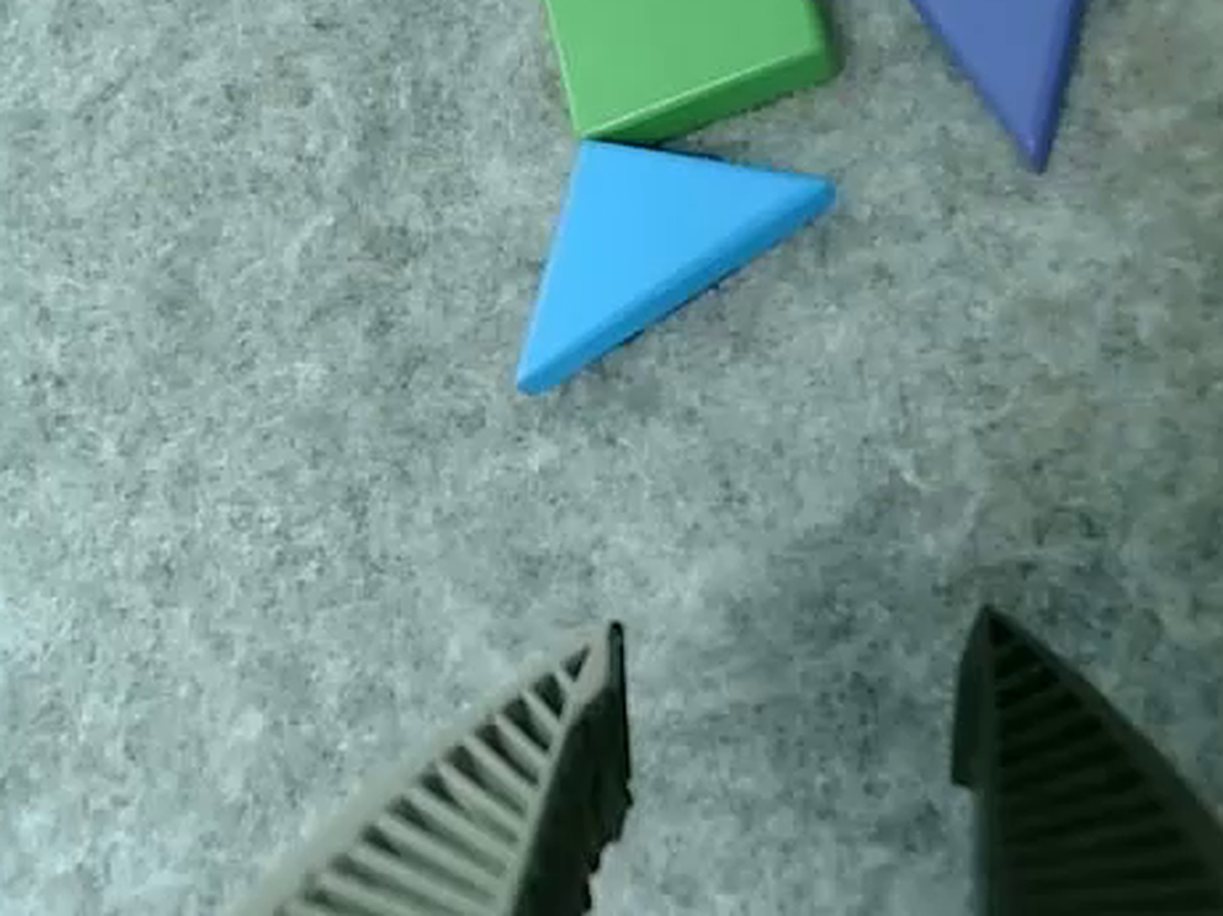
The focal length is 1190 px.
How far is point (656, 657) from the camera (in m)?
0.148
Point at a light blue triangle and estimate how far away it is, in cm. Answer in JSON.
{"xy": [656, 224], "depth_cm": 14.8}
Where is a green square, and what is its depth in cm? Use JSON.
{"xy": [685, 17], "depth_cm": 15.0}
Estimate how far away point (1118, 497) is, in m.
0.138
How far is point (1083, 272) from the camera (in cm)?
14.3
